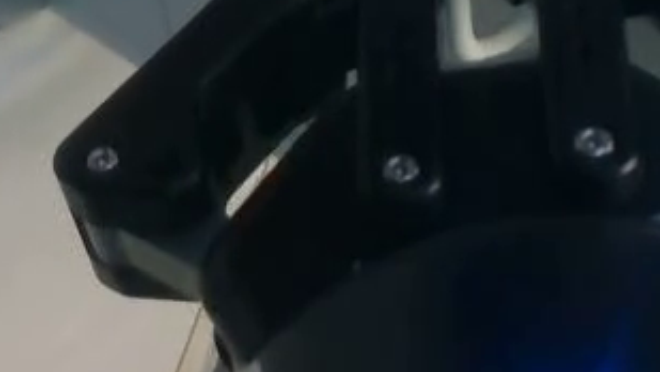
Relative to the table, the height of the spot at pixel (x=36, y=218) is 0.000 m.
